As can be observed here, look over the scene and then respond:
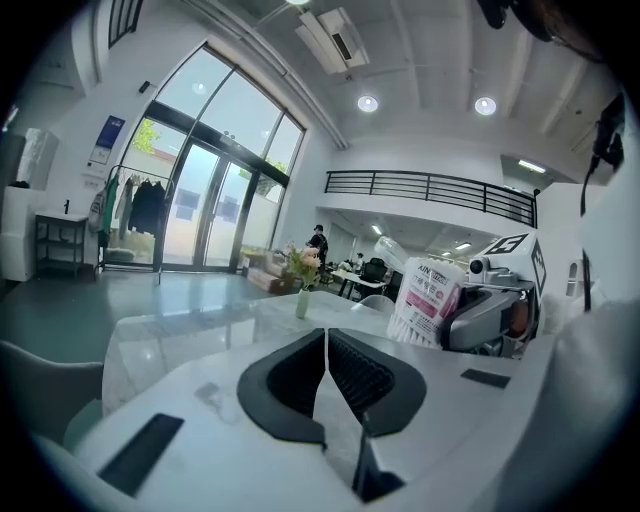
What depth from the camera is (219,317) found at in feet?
1.464

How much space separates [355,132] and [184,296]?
5.972m

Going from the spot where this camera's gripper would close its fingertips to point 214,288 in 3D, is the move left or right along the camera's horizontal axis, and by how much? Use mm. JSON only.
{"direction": "left", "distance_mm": 1763}

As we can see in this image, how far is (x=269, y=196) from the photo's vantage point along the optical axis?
3.506 meters

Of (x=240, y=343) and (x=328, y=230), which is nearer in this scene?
(x=240, y=343)

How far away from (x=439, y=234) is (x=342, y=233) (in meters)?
3.696

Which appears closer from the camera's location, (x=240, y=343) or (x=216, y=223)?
(x=240, y=343)

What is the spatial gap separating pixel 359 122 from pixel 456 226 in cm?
400.3

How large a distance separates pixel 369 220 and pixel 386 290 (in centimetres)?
293.4

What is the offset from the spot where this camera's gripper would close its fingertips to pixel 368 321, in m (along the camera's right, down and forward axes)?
(0.229, 0.293, 0.635)

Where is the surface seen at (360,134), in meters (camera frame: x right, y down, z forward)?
(1.218, -4.009, 4.127)

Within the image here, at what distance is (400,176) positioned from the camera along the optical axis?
3517mm

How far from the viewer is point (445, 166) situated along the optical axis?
9.508 feet

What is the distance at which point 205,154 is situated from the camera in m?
2.047

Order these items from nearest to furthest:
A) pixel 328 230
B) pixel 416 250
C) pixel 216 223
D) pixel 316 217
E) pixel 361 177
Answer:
pixel 216 223, pixel 361 177, pixel 316 217, pixel 328 230, pixel 416 250

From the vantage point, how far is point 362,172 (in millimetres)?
4055

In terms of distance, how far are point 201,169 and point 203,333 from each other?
10.257ft

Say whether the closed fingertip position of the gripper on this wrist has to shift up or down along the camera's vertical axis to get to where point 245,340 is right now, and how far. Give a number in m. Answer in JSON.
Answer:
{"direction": "down", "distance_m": 0.197}

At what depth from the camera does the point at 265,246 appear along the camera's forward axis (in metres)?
3.708

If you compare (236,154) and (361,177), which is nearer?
(236,154)

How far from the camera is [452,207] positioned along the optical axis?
2.734 meters

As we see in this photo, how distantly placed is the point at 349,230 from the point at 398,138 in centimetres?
381.0

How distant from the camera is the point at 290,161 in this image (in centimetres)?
374.1

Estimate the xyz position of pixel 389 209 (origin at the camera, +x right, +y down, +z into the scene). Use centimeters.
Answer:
(163.5, -115.4, 349.5)

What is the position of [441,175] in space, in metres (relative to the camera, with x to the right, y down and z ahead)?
(2.934, -2.006, 2.938)

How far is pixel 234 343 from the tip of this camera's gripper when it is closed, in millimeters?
405

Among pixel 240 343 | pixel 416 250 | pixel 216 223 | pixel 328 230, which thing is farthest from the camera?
pixel 416 250
